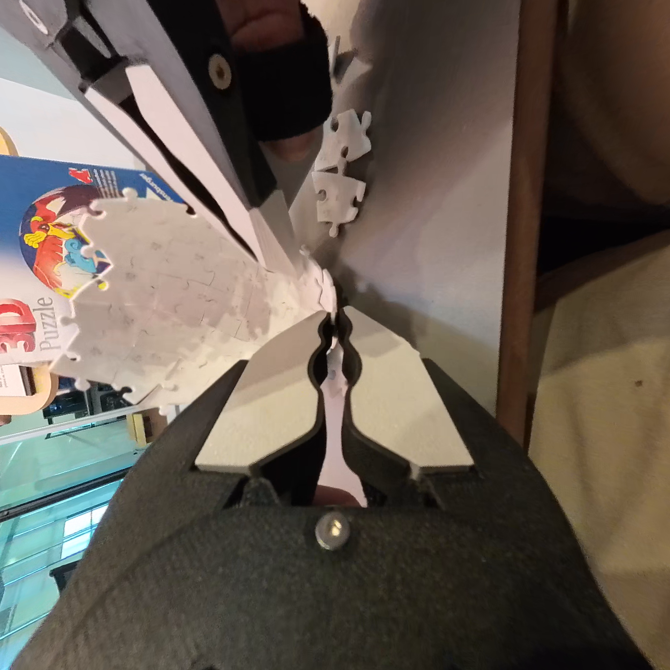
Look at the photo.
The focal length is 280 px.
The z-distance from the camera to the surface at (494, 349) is 4 inches.
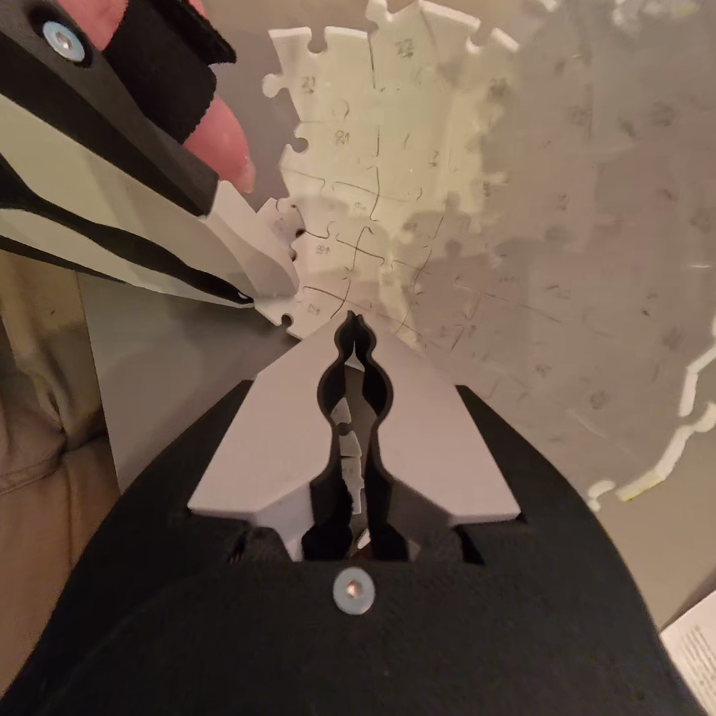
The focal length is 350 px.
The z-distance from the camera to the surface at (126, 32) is 3 inches.
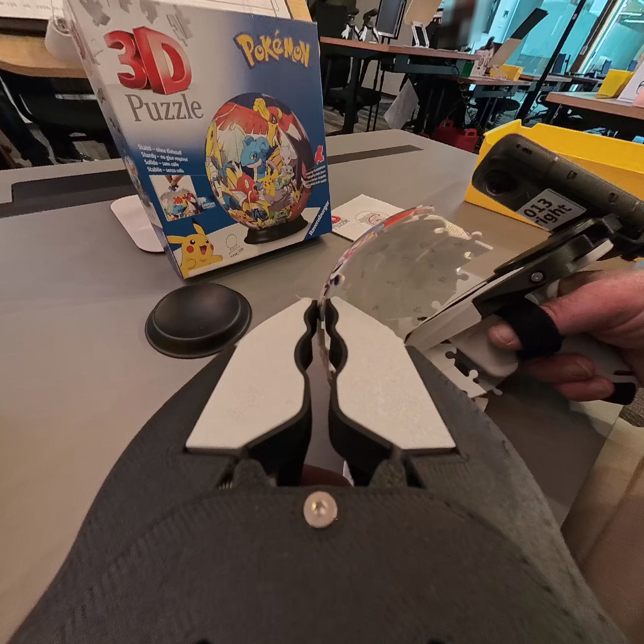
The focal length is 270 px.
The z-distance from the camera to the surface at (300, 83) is 10 inches.
